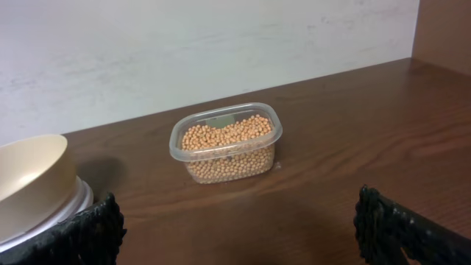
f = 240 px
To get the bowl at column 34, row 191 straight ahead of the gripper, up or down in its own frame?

Down.

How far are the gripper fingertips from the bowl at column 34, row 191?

About 11.0 in.

